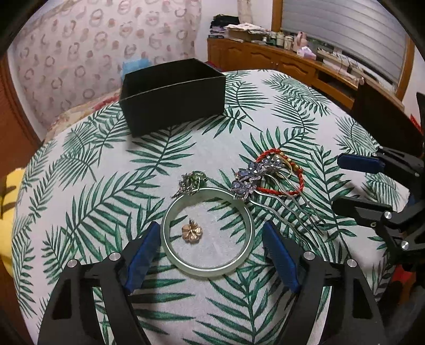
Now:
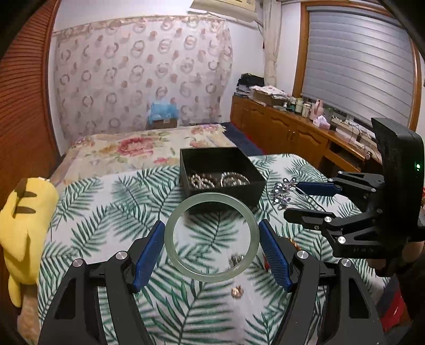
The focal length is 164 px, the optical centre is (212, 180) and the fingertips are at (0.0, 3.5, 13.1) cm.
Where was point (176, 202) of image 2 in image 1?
[121, 129]
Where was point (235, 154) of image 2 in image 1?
[196, 68]
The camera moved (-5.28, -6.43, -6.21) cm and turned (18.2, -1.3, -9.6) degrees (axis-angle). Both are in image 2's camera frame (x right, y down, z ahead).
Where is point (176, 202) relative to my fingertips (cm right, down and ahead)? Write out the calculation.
In image 1: (121, 129)
Lens distortion: too large to triangulate
Depth: about 28.0 cm
Right of the camera: about -6.3 cm
Down from the camera: about 3.7 cm
From the fingertips = (right, down, depth) - fingertips = (-6.3, 3.7, 28.0) - (0.0, 3.5, 13.1) = (-6.3, 0.2, 14.9) cm
Would closing now pinch that exact spot? no
